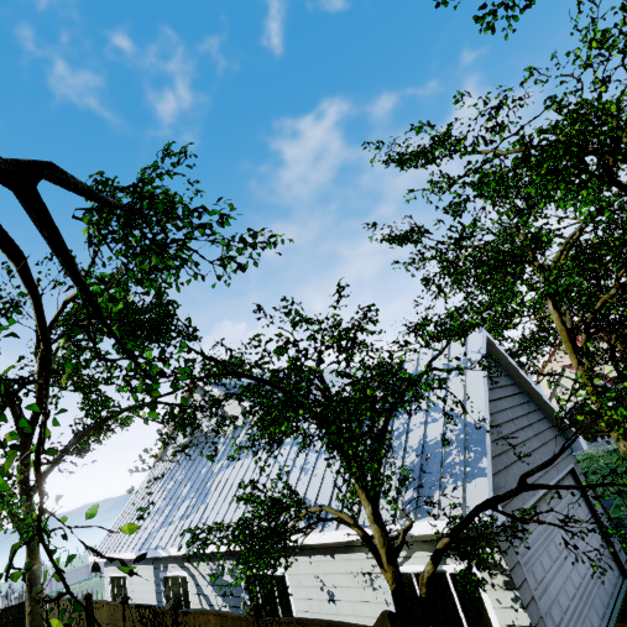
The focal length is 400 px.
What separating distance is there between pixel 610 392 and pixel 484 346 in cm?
521

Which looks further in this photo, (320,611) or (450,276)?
(450,276)

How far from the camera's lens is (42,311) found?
8.63 ft

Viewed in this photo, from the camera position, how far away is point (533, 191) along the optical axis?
30.8 feet

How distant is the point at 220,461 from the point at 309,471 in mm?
5971

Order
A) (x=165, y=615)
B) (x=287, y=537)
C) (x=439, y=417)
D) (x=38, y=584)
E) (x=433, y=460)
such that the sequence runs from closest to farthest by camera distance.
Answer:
(x=287, y=537)
(x=433, y=460)
(x=439, y=417)
(x=165, y=615)
(x=38, y=584)

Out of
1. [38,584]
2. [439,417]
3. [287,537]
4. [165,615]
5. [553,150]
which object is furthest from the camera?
[38,584]

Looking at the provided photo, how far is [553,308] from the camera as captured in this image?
18573mm

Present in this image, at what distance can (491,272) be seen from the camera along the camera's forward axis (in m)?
17.6

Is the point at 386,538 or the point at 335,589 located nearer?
the point at 386,538

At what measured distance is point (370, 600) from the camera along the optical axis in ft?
28.3

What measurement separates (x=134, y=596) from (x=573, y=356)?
66.7 feet

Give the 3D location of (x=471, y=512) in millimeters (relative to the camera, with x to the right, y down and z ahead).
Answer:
(1935, 2444, 5287)

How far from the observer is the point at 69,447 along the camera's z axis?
48.9ft

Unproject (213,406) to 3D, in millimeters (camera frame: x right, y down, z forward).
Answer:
(-1462, 1313, 5718)

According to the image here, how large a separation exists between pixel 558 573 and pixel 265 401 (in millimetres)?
7405

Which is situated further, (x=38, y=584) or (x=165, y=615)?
(x=38, y=584)

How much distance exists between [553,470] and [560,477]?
0.28m

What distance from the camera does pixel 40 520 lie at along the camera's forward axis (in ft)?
9.47

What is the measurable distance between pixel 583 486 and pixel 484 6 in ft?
29.4

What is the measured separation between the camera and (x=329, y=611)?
9323mm

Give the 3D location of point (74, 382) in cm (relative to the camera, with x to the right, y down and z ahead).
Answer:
(-893, 255, 1437)

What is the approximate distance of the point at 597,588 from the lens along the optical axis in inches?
364
